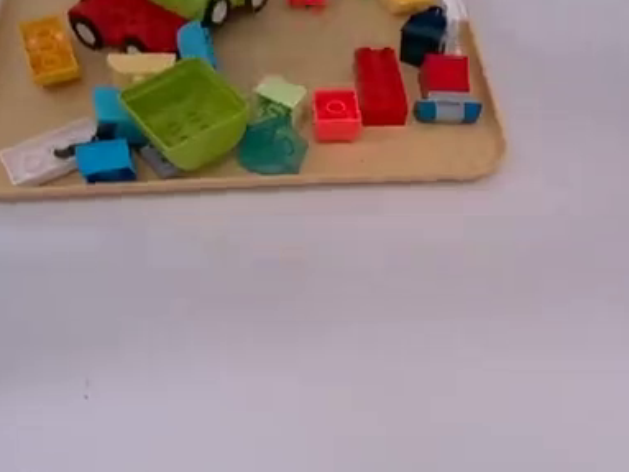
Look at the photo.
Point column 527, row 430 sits 352mm from the camera.
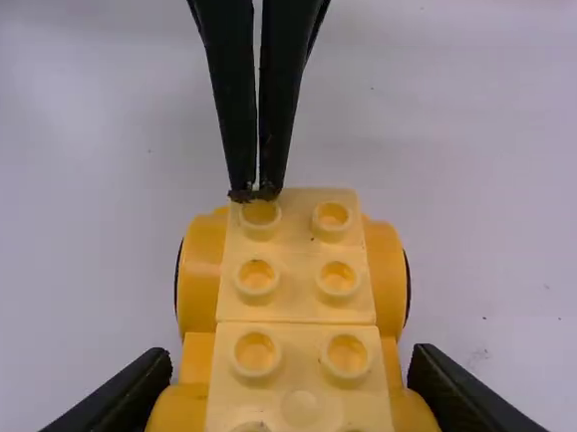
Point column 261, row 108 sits 74mm from the camera.
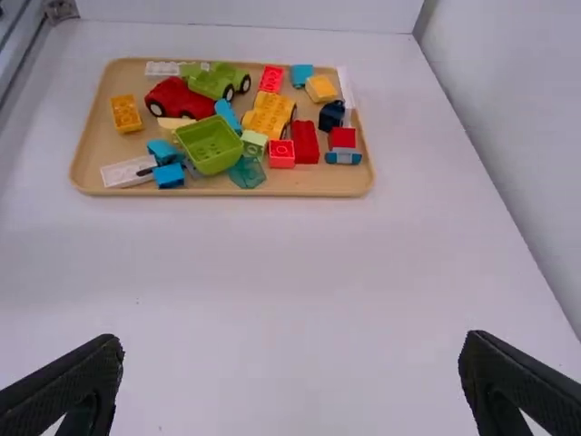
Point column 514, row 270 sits 432mm from the camera.
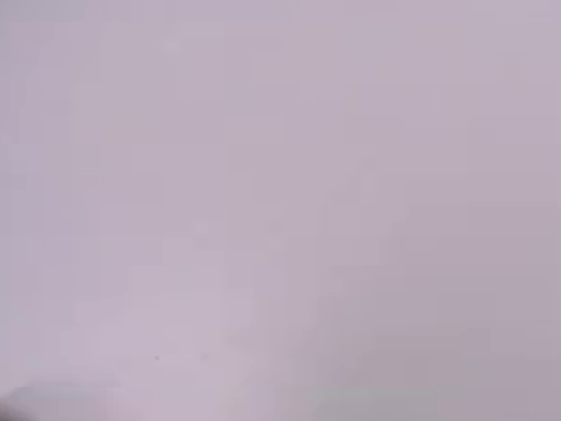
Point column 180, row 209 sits 289mm from the camera.
